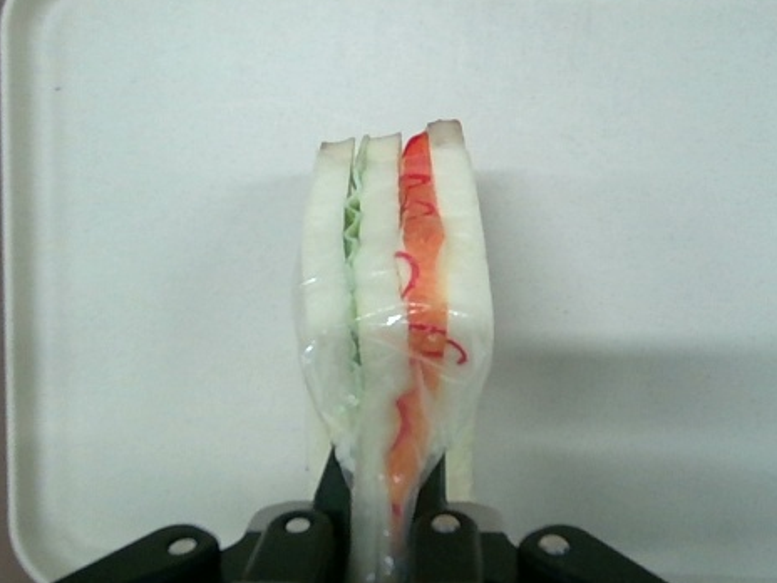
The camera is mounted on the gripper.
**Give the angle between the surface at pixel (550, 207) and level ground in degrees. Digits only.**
0

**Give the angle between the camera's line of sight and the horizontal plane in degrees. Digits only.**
81

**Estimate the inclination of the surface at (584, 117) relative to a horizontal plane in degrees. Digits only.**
0

